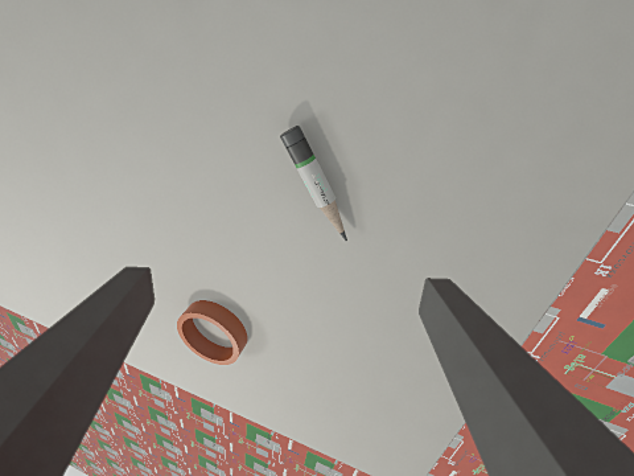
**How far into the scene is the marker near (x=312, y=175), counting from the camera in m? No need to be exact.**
0.30

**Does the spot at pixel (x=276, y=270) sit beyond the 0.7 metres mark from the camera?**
no

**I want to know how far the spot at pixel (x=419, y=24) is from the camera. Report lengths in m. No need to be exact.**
0.24

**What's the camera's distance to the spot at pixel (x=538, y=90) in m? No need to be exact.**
0.24

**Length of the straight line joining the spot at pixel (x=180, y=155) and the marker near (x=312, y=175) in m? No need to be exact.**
0.14

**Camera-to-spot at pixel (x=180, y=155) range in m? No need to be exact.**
0.36

